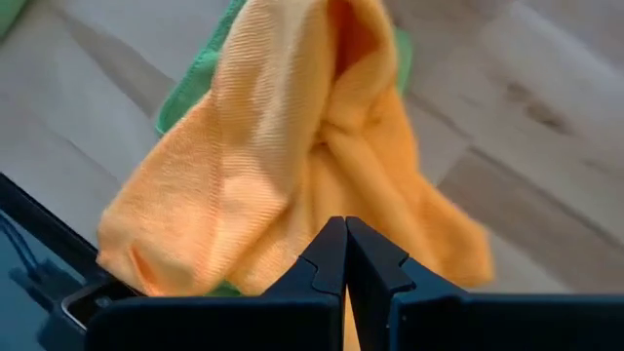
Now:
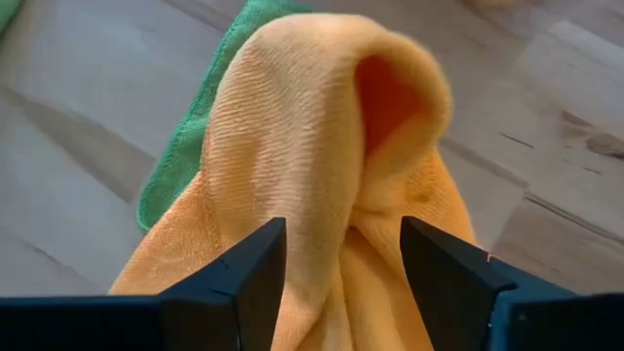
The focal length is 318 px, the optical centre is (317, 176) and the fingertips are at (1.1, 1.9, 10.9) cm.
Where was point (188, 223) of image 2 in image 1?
[197, 129]
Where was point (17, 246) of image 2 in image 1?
[54, 139]
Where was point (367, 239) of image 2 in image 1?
[331, 150]
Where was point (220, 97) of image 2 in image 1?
[234, 30]
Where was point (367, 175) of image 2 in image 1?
[334, 94]
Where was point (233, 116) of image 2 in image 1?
[242, 46]
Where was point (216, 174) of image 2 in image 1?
[224, 90]
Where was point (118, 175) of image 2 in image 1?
[142, 90]
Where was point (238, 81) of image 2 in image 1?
[249, 18]
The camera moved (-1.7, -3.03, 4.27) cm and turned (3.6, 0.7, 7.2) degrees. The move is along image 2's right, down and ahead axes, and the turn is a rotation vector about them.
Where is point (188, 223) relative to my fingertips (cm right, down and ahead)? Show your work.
Match in image 1: (197, 129)
Lens distortion: small
Corrected for the turn = (197, 129) rotated by (-3.6, -0.7, -7.2) degrees = (190, 165)
Parallax in y = 165 − 223 = -58 px
Pixels from centre = 165 − 176 = -11 px
Depth = (focal length × move down − pixels from centre × move ahead) / parallax = (318 × (-3.03) − (-11) × 4.27) / (-58) = (-963.54 − (-46.97)) / (-58) = -916.57 / (-58) = 15.8 cm
Right of the camera = (x − centre x) × depth / focal length = (188 − 317) × 15.8 / 318 = -6.4 cm
Down from the camera = (y − centre y) × depth / focal length = (223 − 176) × 15.8 / 318 = 2.3 cm
Offset = (right, down, depth) − fingertips = (-6.4, 2.3, 15.8) − (1.1, 1.9, 10.9) = (-7.5, 0.4, 4.9) cm
Between the fingers? no
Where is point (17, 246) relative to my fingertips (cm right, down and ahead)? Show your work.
Match in image 1: (54, 139)
Lens distortion: small
Corrected for the turn = (54, 139) rotated by (-3.6, -0.7, -7.2) degrees = (47, 192)
Parallax in y = 192 − 246 = -54 px
Pixels from centre = 192 − 176 = 16 px
Depth = (focal length × move down − pixels from centre × move ahead) / parallax = (318 × (-3.03) − 16 × 4.27) / (-54) = (-963.54 − 68.32) / (-54) = -1031.86 / (-54) = 19.1 cm
Right of the camera ≈ -18.3 cm
Down from the camera ≈ 4.2 cm
Offset = (right, down, depth) − fingertips = (-18.3, 4.2, 19.1) − (1.1, 1.9, 10.9) = (-19.4, 2.3, 8.2) cm
Between the fingers? no
